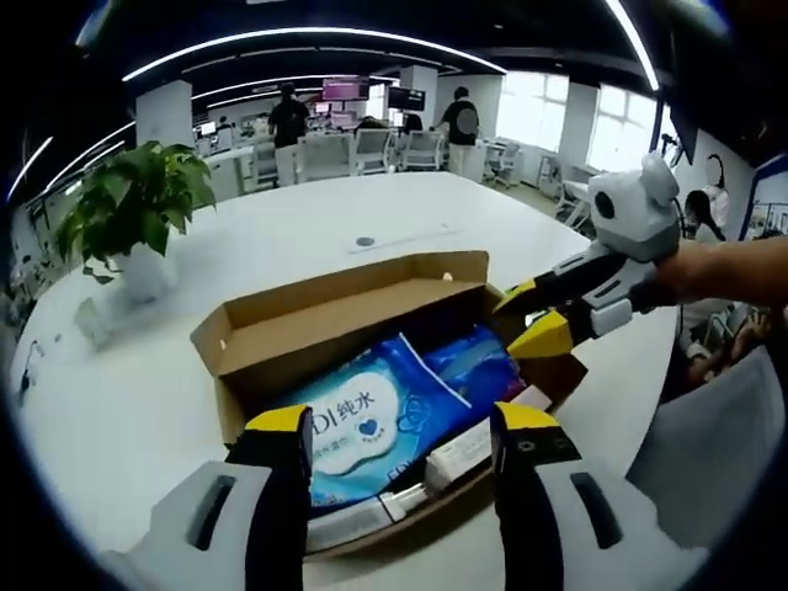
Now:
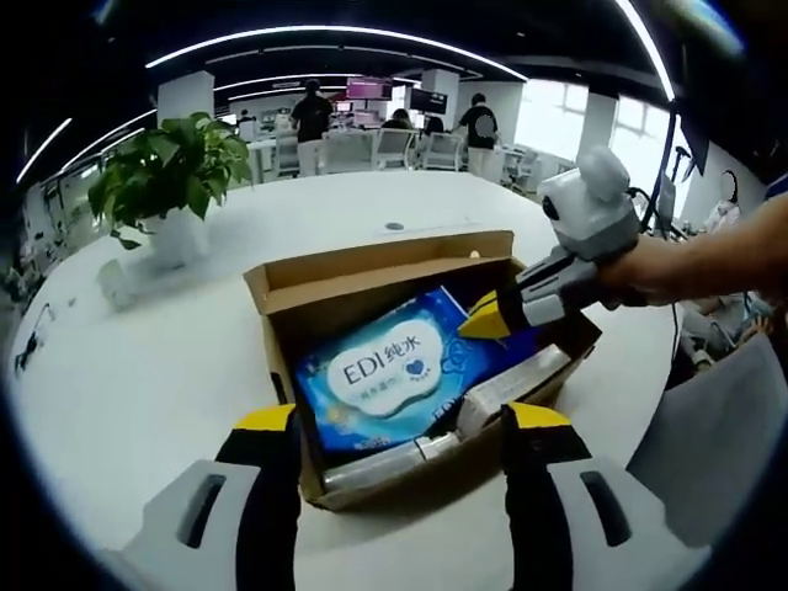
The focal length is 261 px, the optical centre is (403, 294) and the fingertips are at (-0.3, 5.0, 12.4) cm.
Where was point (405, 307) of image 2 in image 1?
[360, 359]
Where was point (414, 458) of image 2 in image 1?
[377, 513]
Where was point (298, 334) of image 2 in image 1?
[254, 388]
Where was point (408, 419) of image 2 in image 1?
[362, 478]
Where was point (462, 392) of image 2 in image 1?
[418, 455]
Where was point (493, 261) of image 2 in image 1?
[464, 291]
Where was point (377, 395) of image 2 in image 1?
[329, 454]
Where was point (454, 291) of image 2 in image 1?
[413, 338]
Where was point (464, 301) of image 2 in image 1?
[424, 348]
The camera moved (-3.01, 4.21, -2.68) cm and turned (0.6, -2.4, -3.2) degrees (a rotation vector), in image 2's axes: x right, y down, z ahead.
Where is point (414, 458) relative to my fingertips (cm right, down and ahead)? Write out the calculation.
In image 1: (377, 513)
Lens distortion: too large to triangulate
Depth ≈ 17.3 cm
Right of the camera ≈ 0.8 cm
Down from the camera ≈ 12.7 cm
From the fingertips = (right, down, depth) − fingertips = (0.8, 12.7, 17.3) − (-0.3, 5.0, 12.4) = (1.1, 7.7, 4.9) cm
If I closed now, would that point be between the fingertips? no
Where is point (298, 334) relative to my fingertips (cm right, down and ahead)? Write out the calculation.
In image 1: (254, 388)
Lens distortion: too large to triangulate
Depth ≈ 22.0 cm
Right of the camera ≈ -9.4 cm
Down from the camera ≈ 3.6 cm
From the fingertips = (right, down, depth) − fingertips = (-9.4, 3.6, 22.0) − (-0.3, 5.0, 12.4) = (-9.1, -1.4, 9.6) cm
If I closed now, would that point be between the fingertips? no
